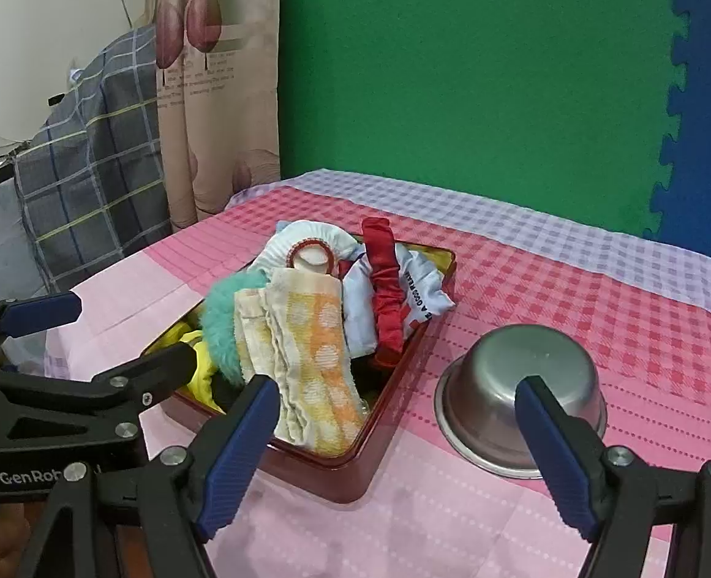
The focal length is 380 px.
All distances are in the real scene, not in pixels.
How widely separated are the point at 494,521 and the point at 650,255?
421 millimetres

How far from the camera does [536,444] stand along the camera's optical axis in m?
0.086

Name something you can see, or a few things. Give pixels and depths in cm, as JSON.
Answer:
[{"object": "towel", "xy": [311, 341], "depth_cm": 23.6}, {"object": "tin", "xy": [366, 476], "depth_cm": 19.9}, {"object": "steel bowl", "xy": [500, 367], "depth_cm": 22.7}]

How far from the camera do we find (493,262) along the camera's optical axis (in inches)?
16.30

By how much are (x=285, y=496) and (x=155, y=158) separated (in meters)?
0.931

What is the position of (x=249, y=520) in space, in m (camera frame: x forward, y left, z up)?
(0.191, 0.067, -0.139)

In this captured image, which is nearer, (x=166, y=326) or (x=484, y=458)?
(x=484, y=458)

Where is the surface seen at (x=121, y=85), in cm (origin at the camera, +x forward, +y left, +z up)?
(71.7, 60.9, 49.7)

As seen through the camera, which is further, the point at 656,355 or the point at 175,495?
the point at 656,355

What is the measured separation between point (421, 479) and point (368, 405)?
0.068 metres

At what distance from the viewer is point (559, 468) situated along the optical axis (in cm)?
7.1

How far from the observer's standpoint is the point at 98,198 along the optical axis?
0.741 metres

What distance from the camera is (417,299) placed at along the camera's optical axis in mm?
262

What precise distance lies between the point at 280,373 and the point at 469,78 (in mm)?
524

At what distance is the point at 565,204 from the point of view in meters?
0.502

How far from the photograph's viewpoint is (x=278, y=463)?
0.649ft

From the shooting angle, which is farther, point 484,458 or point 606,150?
point 606,150

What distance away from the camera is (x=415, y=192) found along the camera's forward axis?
2.014 ft
